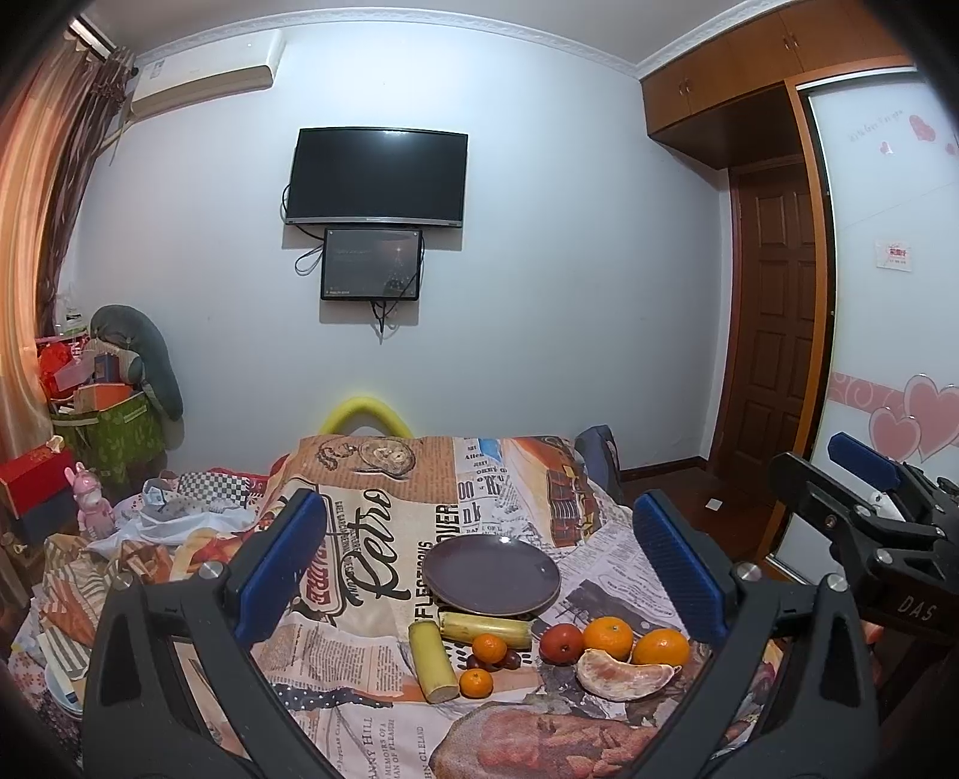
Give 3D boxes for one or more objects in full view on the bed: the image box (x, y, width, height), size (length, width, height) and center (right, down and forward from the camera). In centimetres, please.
orange tangerine: [459, 669, 34, 30]; [3.0, 1.9, 2.2]; [-0.2, 29.6, 27.9] cm
orange tangerine: [472, 633, 36, 32]; [3.0, 2.4, 3.6]; [0.9, 28.2, 31.7] cm

